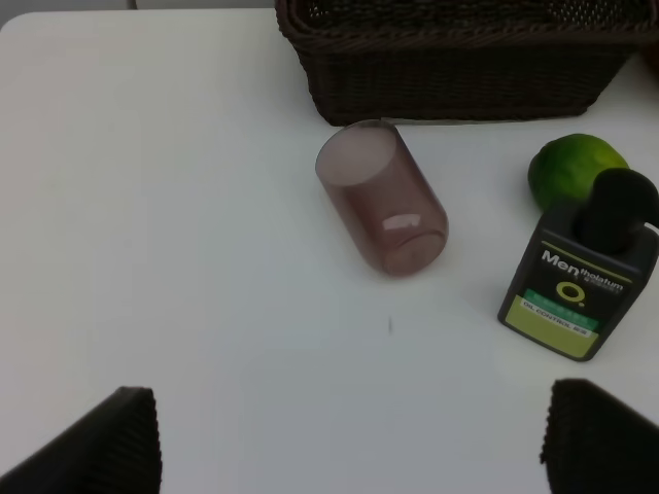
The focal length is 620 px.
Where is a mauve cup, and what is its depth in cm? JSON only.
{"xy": [392, 213], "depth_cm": 40.2}
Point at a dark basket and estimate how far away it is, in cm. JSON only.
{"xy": [381, 59], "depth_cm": 46.3}
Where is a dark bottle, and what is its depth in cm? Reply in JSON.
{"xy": [589, 259], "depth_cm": 33.0}
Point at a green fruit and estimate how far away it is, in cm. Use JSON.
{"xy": [566, 167], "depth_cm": 44.2}
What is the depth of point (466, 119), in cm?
53.6
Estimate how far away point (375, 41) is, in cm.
44.1
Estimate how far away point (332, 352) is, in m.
0.408
